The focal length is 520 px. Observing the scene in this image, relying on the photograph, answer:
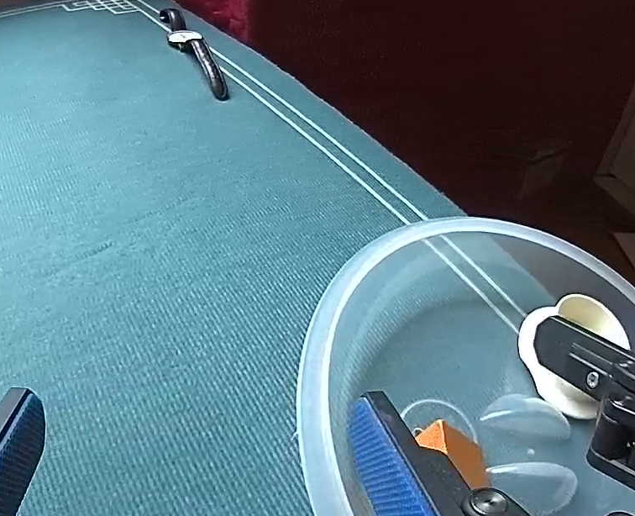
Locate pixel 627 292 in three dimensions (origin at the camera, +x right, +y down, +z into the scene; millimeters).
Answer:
(176, 18, 252)

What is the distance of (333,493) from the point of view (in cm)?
13.9

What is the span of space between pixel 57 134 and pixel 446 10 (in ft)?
1.611

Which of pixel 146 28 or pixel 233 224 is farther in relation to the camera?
pixel 146 28

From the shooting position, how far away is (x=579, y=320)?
0.814 feet

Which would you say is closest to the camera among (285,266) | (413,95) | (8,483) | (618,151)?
(8,483)

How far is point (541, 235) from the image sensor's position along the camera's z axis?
10.49 inches

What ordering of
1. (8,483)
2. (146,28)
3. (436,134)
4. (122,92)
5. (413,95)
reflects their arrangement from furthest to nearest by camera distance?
(436,134) → (413,95) → (146,28) → (122,92) → (8,483)

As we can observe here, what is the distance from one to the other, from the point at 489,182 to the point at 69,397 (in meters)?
0.925

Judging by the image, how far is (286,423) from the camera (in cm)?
19.0

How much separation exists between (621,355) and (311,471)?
0.339 feet

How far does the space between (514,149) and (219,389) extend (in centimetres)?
93.0

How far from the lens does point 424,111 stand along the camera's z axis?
67.0 cm

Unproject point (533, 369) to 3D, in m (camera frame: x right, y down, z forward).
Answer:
(0.108, 0.052, 0.234)

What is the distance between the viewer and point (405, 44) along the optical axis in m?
0.564

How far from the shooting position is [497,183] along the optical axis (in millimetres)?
997

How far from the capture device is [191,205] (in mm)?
266

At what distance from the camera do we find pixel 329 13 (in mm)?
468

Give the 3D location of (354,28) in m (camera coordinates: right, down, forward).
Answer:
(0.048, -0.234, 0.498)

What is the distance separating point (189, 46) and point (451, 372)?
0.331 m

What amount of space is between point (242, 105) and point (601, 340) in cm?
28.4

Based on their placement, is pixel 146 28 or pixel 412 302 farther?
pixel 146 28

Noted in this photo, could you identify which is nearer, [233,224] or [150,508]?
[150,508]
